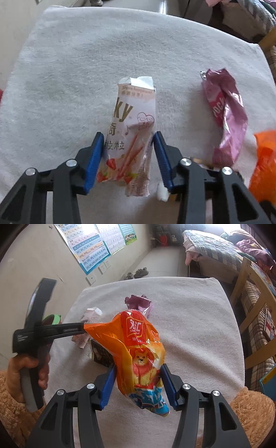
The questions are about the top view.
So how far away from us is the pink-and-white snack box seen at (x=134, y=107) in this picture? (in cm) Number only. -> 11.5
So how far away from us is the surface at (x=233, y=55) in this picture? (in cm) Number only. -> 21.3
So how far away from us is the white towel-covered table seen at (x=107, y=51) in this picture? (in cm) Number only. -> 17.1
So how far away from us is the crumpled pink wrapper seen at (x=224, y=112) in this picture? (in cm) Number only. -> 14.6
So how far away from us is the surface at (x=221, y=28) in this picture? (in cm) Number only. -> 42.8
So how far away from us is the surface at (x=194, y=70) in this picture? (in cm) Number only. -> 18.5
